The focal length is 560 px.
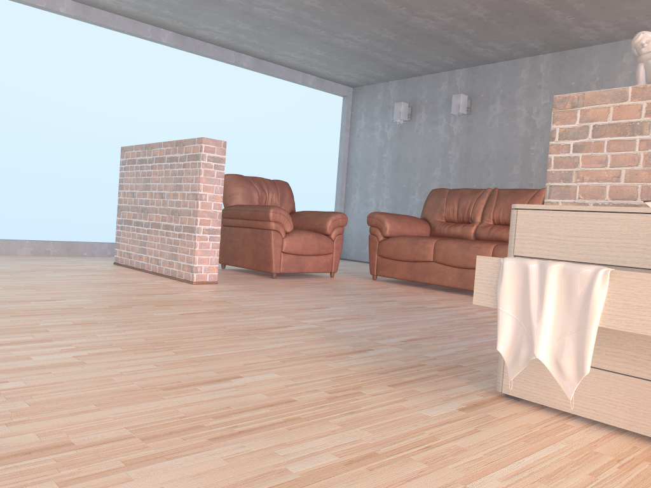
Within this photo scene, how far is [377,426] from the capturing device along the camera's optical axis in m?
1.45

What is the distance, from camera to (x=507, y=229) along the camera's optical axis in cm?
501

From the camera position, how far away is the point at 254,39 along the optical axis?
6194 millimetres

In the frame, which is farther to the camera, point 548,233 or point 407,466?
point 548,233

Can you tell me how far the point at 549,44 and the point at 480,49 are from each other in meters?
0.68

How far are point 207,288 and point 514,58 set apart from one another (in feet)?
14.4

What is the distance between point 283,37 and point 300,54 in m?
0.62

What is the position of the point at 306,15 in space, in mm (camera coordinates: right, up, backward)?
(-185, 2180, -5377)

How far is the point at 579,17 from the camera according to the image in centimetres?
494

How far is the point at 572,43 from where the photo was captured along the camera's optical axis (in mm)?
5603

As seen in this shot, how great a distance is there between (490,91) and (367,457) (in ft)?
19.5

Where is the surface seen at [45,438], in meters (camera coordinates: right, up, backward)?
(-0.61, -0.42, -1.22)

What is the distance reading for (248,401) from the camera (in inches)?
61.5

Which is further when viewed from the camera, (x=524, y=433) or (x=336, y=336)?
(x=336, y=336)

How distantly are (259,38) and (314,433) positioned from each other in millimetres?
5557

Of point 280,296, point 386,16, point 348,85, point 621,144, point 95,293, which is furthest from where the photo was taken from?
point 348,85

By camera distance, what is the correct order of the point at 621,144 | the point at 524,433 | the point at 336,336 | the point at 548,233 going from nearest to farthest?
the point at 524,433, the point at 548,233, the point at 621,144, the point at 336,336

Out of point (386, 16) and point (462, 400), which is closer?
point (462, 400)

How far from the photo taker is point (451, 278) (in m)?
4.71

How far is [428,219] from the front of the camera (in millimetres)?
5735

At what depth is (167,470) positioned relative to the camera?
111cm

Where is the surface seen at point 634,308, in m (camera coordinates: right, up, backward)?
(0.71, -0.15, -1.30)

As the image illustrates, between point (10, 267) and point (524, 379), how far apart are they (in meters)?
3.92
